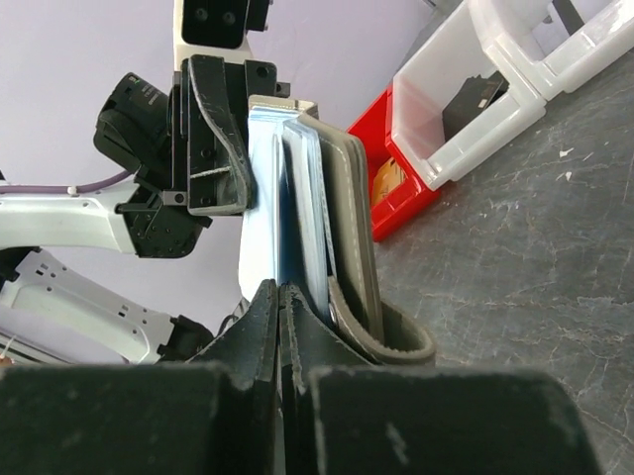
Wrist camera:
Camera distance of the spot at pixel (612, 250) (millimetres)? 269 millimetres
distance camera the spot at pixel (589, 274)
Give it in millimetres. 273 millimetres
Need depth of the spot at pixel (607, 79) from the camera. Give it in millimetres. 346 millimetres
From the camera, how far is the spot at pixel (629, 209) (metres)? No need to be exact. 0.27 metres
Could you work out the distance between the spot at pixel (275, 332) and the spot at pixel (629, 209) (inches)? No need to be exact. 11 inches
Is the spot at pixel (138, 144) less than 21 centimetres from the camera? no
